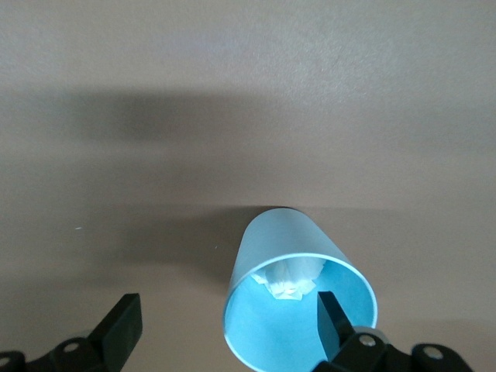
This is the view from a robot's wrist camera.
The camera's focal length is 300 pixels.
(1) Give the horizontal offset in the image from the fingertips to the paler blue cup.
Solution: 24 mm to the right
(2) how far ahead of the gripper tips is the paler blue cup along its axis
Solution: 15 mm
